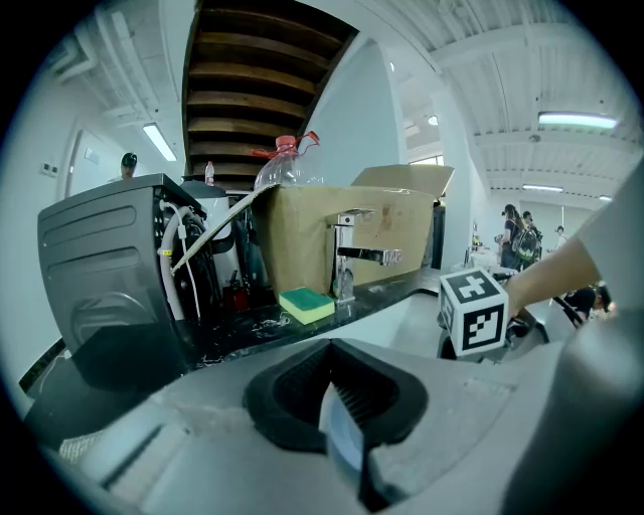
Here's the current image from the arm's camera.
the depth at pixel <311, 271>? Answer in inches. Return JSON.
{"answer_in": 12.6}
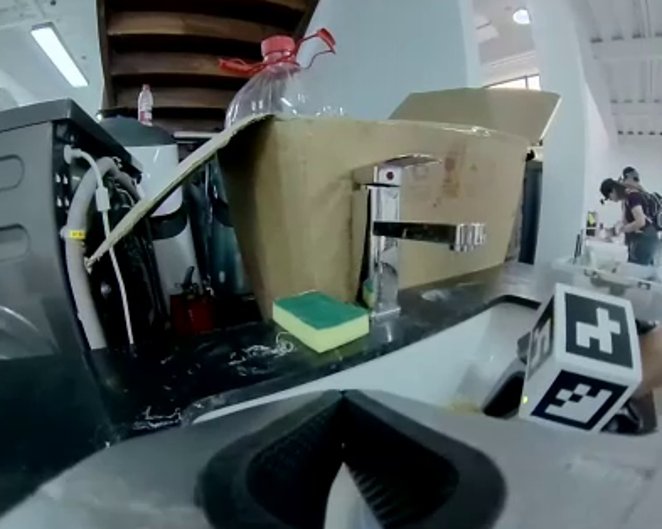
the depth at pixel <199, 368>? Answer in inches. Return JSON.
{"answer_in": 7.5}
